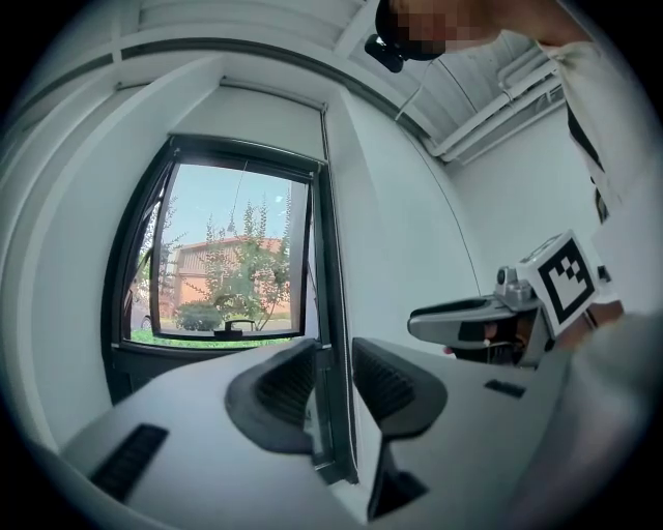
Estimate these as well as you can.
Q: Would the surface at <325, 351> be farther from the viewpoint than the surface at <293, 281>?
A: Nope.
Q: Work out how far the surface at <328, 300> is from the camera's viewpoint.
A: 54.6cm.
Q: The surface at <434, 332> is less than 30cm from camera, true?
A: Yep.
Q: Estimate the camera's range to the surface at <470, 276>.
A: 69.3cm.
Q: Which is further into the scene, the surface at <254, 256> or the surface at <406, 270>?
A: The surface at <254, 256>.
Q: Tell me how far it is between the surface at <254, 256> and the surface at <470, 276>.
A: 111.8cm.
